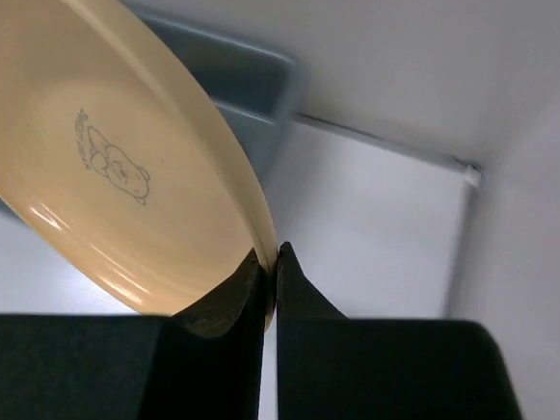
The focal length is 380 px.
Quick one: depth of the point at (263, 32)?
About 53.8 cm.
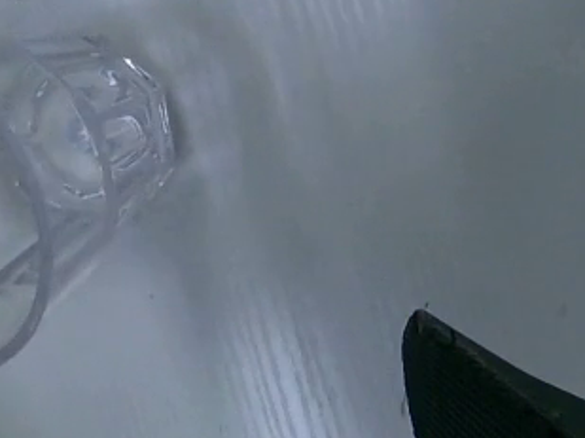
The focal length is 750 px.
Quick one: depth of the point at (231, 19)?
About 21.9 cm.
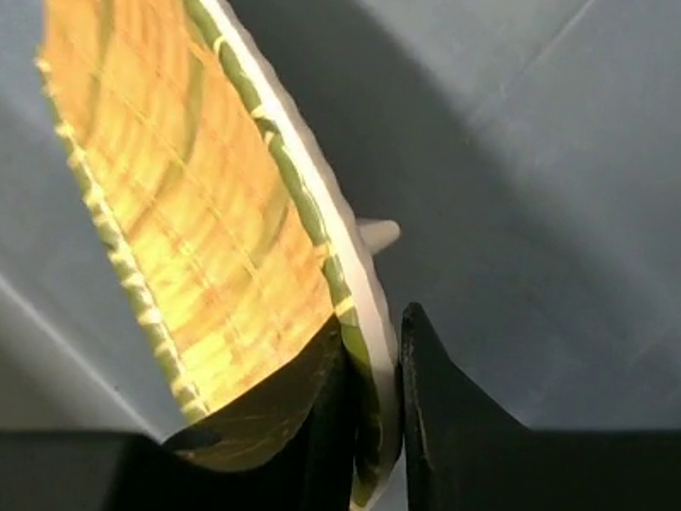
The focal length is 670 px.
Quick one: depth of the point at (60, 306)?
About 28.4 cm.
